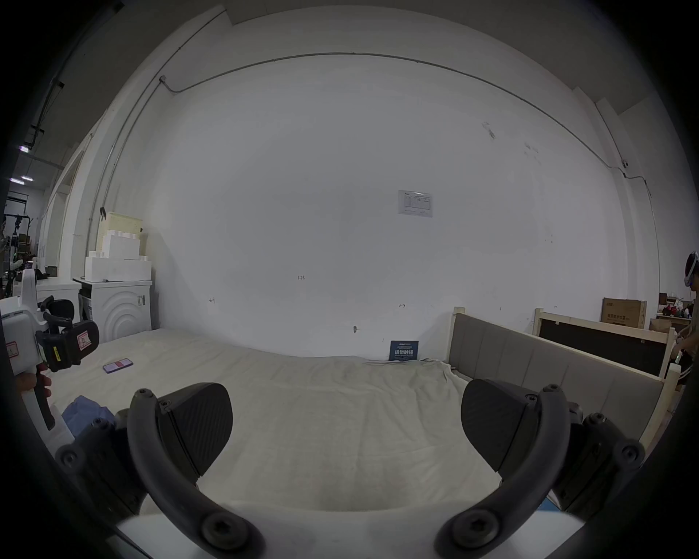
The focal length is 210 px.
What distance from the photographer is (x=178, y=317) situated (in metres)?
1.222

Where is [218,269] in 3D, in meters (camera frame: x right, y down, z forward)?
(-0.889, -0.072, 1.218)

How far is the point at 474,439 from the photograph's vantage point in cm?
6.3

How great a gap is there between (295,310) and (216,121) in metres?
1.790

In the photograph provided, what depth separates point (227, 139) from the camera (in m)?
1.207

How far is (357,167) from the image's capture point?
1.209 m

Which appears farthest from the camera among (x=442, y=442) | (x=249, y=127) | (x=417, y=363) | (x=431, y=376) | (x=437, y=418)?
(x=249, y=127)

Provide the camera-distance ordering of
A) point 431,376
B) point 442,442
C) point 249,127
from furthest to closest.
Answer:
1. point 249,127
2. point 431,376
3. point 442,442

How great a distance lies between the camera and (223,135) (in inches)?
47.50

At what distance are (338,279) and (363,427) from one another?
0.822 meters

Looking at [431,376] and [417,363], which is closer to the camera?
[431,376]

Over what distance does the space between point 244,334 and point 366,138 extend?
156.0cm

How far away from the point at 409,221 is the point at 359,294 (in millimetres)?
546

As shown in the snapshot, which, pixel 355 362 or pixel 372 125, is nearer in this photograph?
pixel 355 362

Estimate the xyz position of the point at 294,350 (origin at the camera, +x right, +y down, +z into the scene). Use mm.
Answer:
(-342, 438, 1209)

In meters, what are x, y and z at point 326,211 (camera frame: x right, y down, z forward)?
(-0.145, -0.415, 1.212)

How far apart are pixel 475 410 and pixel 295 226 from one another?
1267 millimetres

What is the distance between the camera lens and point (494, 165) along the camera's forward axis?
1.205 meters

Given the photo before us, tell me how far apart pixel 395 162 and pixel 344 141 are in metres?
0.371

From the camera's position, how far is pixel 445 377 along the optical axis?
0.845m

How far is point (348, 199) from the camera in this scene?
3.974 ft

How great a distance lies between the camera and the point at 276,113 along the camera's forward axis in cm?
120.4
